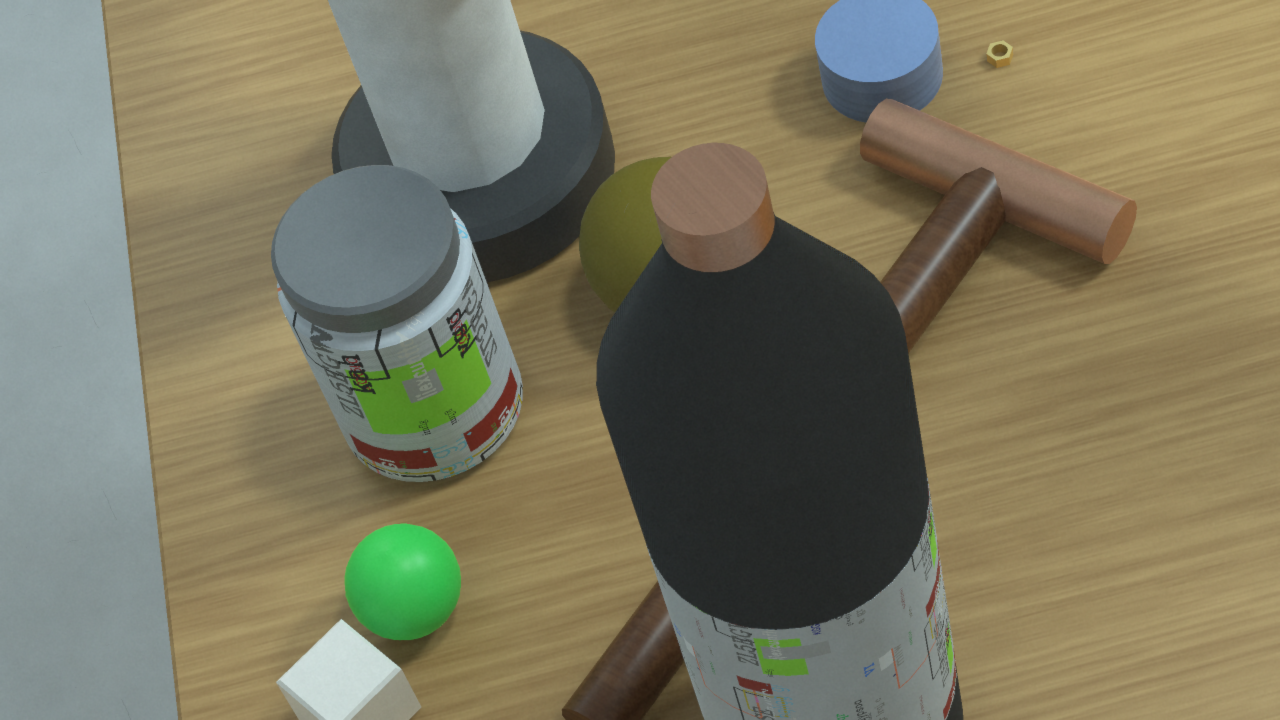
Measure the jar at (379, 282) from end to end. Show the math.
True size ≈ 12.7 cm
Edge pixels: (332, 175), (463, 470)
Size in the image = √((463 - 332)² + (470 - 175)²) = 323 px
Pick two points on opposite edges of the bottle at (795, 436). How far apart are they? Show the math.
True size ≈ 8.5 cm
Edge pixels: (620, 464), (917, 418)
Size in the image = √((917 - 620)² + (464 - 418)²) = 301 px
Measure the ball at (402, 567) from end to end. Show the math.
True size ≈ 4.2 cm
Edge pixels: (402, 524), (402, 639)
Size in the image = 639 - 524 = 115 px
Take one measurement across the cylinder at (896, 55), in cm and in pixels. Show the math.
True size ≈ 4.9 cm
Edge pixels: (819, 65), (940, 51)
Size in the image = √((940 - 819)² + (65 - 51)²) = 122 px
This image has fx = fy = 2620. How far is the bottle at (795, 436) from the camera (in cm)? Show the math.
Distance from the camera = focal length × true size / size in the image = 2620 × 8.5 / 301 = 74.0 cm
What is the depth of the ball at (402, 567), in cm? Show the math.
Distance from the camera = focal length × true size / size in the image = 2620 × 4.2 / 115 = 95.7 cm
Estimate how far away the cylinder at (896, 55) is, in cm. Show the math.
Distance from the camera = focal length × true size / size in the image = 2620 × 4.9 / 122 = 105.2 cm
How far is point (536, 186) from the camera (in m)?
1.04
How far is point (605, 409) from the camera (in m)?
0.73
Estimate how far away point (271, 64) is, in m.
1.15
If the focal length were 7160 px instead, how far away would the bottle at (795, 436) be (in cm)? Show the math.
Distance from the camera = focal length × true size / size in the image = 7160 × 8.5 / 301 = 202.2 cm
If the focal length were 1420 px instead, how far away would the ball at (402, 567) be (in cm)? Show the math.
Distance from the camera = focal length × true size / size in the image = 1420 × 4.2 / 115 = 51.9 cm
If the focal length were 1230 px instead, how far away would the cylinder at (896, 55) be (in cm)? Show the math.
Distance from the camera = focal length × true size / size in the image = 1230 × 4.9 / 122 = 49.4 cm
